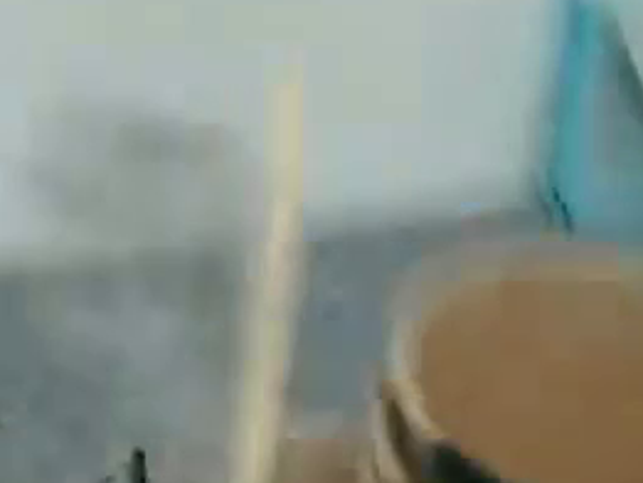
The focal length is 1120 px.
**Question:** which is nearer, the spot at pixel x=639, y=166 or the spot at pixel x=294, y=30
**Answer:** The spot at pixel x=294, y=30

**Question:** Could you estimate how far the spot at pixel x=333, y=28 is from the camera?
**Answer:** 484 millimeters

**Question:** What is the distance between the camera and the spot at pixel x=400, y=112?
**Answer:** 524 millimeters

